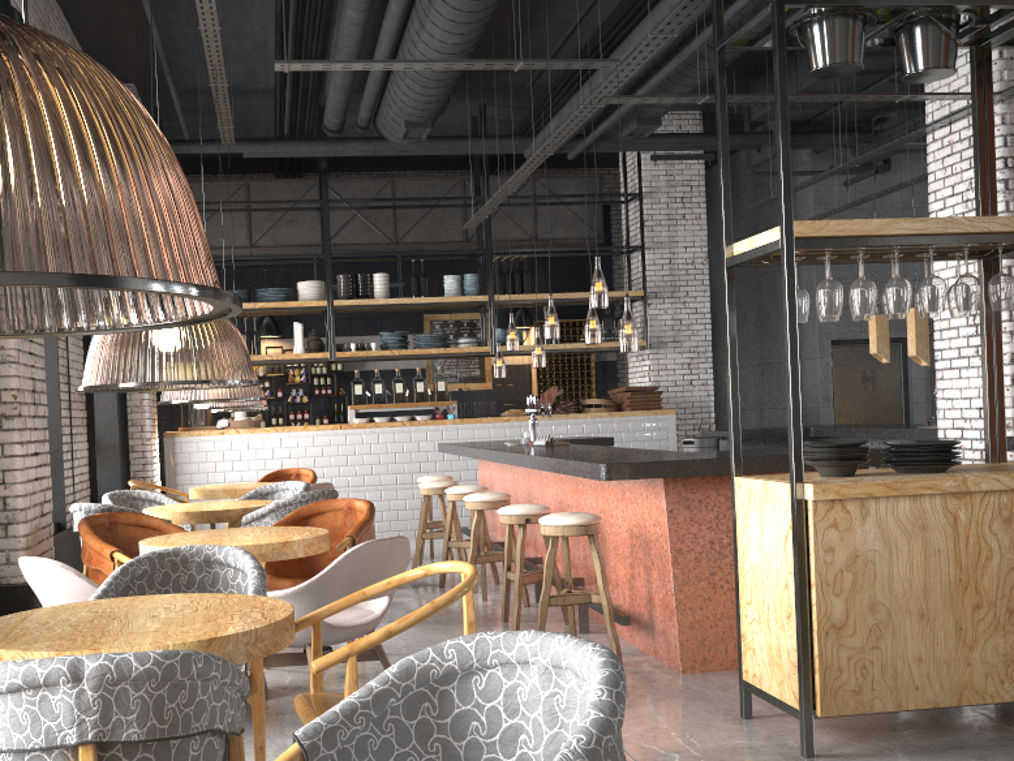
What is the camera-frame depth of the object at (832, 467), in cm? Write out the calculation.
Edge pixels: (806, 463), (867, 464)
Physical size across the view ≈ 24.8 cm
Size in pixels = √((867 - 806)² + (464 - 463)²) = 61 px
Focal length ≈ 1160 px
Distance = focal length × physical size / size in pixels = 1160 × 24.8 / 61 = 471.6 cm
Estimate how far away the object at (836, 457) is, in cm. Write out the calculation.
Edge pixels: (803, 458), (868, 458)
Physical size across the view ≈ 26.4 cm
Size in pixels = 868 - 803 = 65 px
Distance = focal length × physical size / size in pixels = 1160 × 26.4 / 65 = 471.1 cm
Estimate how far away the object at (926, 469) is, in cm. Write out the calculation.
Edge pixels: (890, 465), (955, 464)
Physical size across the view ≈ 26.5 cm
Size in pixels = √((955 - 890)² + (465 - 464)²) = 65 px
Distance = focal length × physical size / size in pixels = 1160 × 26.5 / 65 = 472.9 cm
